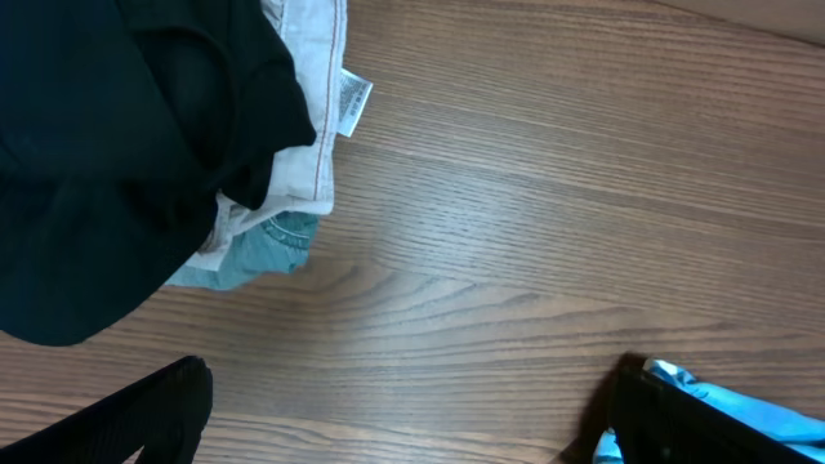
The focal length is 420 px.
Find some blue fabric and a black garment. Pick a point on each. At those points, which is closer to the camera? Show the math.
Blue fabric: at (271, 250), depth ≈ 25.8 cm
Black garment: at (152, 105), depth ≈ 16.2 cm
Comparison: 16.2 < 25.8
Closer to the camera: black garment
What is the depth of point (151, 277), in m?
0.199
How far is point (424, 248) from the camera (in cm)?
32.5
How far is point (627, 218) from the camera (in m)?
0.349
